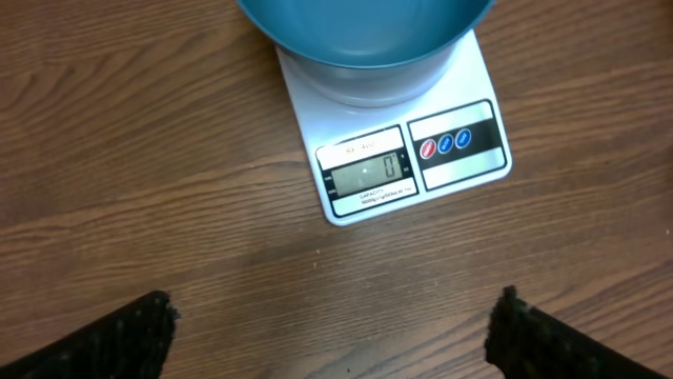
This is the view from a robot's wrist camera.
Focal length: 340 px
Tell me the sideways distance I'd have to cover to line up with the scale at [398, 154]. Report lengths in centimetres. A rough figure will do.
Approximately 5 cm right.

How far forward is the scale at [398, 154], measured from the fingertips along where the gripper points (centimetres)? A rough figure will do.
Roughly 18 cm ahead of the tips.

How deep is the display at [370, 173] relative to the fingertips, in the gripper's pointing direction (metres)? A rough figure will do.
Close to 0.17 m.

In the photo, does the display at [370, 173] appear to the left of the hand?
nope

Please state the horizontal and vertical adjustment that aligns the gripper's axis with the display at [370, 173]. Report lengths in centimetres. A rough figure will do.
You'd move 3 cm right and 3 cm down.

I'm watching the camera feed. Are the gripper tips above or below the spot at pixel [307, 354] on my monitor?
In the picture, the gripper tips are above the spot at pixel [307, 354].

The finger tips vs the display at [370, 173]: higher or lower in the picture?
In the picture, the finger tips appear lower than the display at [370, 173].

